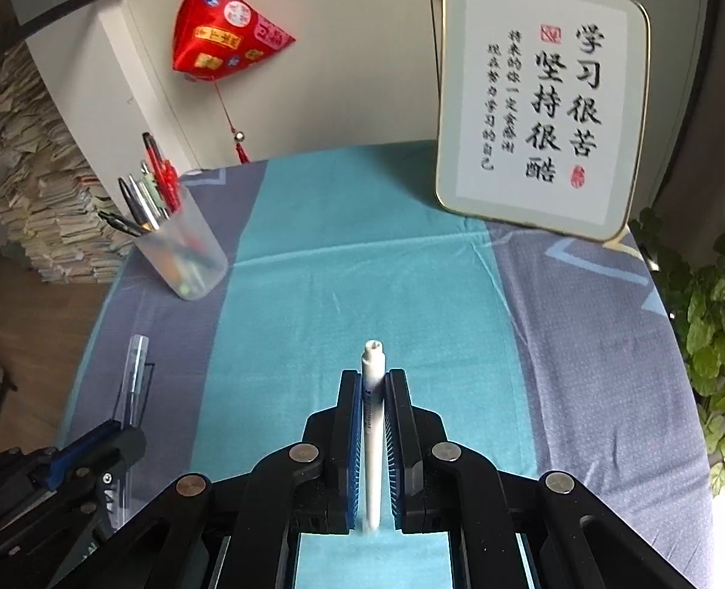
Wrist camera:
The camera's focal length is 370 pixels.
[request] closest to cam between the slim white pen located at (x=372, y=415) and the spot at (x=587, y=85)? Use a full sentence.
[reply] Of the slim white pen located at (x=372, y=415) and the spot at (x=587, y=85), the shallower in depth is the slim white pen located at (x=372, y=415).
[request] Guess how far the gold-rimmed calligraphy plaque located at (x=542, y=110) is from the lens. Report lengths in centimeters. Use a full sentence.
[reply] The gold-rimmed calligraphy plaque located at (x=542, y=110) appears at a camera distance of 26.9 cm.
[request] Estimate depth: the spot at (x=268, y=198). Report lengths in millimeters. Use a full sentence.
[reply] Seen from the camera, the spot at (x=268, y=198) lies at a depth of 423 mm.
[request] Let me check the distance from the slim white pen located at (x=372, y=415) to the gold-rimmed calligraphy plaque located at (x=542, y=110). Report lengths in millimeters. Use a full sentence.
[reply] Going straight from the slim white pen located at (x=372, y=415) to the gold-rimmed calligraphy plaque located at (x=542, y=110) covers 296 mm.
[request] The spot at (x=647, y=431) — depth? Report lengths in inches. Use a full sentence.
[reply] The distance between the lens and the spot at (x=647, y=431) is 7.8 in.
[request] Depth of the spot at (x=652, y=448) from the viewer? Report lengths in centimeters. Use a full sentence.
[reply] The distance from the camera to the spot at (x=652, y=448) is 18.9 cm.
